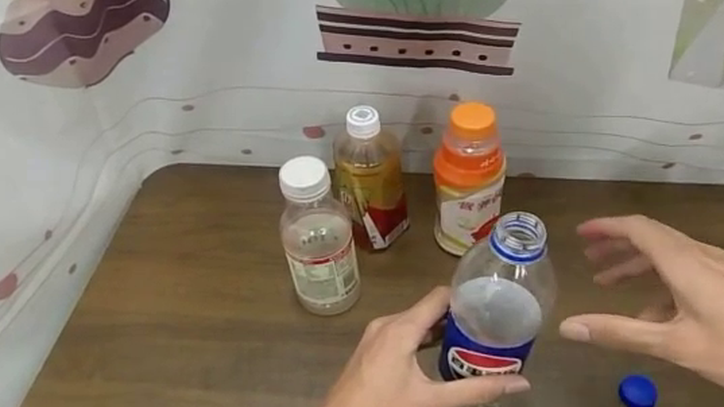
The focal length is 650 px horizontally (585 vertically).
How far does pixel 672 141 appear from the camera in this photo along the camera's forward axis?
67.0 centimetres

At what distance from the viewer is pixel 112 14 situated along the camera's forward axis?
1.899 feet

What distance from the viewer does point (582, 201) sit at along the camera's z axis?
0.796m

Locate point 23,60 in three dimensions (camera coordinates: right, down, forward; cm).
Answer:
(-28.7, -13.5, 54.4)

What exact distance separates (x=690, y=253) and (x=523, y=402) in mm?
292

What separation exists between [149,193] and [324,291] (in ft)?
0.957

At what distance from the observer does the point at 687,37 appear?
552 millimetres

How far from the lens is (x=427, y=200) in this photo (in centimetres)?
73.3

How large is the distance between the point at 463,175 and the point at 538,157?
0.166 metres

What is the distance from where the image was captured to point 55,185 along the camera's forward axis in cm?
63.4

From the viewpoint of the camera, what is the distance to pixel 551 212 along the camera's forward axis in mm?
819

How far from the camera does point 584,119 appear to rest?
25.94 inches

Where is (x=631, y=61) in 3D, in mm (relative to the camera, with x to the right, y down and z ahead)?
(253, -147, 582)

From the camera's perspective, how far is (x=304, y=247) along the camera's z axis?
58.2 cm

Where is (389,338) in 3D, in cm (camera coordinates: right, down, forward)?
(1.8, 9.5, 43.3)
